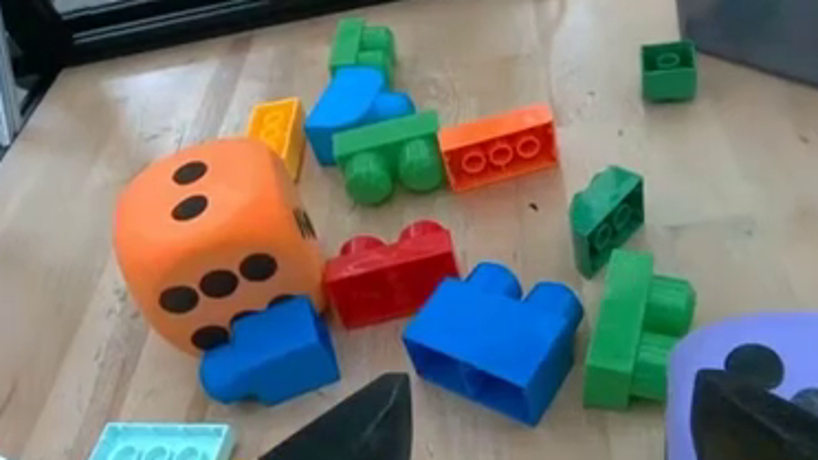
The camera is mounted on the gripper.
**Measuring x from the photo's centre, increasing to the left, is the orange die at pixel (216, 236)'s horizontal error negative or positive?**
positive

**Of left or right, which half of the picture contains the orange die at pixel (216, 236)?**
left

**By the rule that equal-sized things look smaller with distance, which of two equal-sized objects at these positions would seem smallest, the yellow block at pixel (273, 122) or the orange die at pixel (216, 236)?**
the yellow block

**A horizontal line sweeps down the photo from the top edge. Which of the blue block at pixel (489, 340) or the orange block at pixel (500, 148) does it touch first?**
the orange block

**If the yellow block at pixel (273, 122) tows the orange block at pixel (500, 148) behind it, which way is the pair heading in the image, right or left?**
left

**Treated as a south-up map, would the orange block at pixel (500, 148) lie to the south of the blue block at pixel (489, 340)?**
yes

